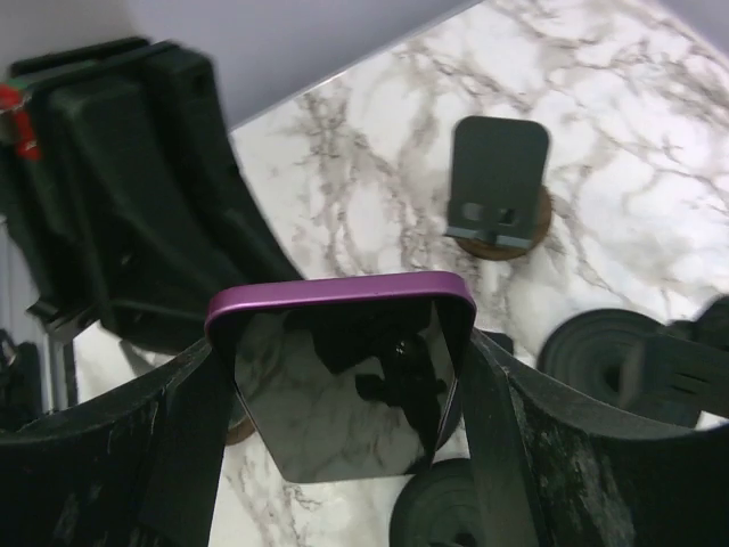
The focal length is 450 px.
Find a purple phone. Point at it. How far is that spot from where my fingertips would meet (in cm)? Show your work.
Where the fingertips would meet: at (349, 335), depth ≈ 14.9 cm
Purple phone: at (345, 364), depth ≈ 12.8 cm
Forward = object depth - fingertip depth = 12.8 - 14.9 = -2.1 cm
Right of the fingertips ≈ 0.0 cm
Down from the fingertips ≈ 0.6 cm
Distance = sqrt(forward^2 + right^2 + down^2) = sqrt((-2.1)^2 + 0.0^2 + 0.6^2) = 2.2 cm
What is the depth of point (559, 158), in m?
0.414
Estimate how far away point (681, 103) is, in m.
0.403
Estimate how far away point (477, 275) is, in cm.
39.5
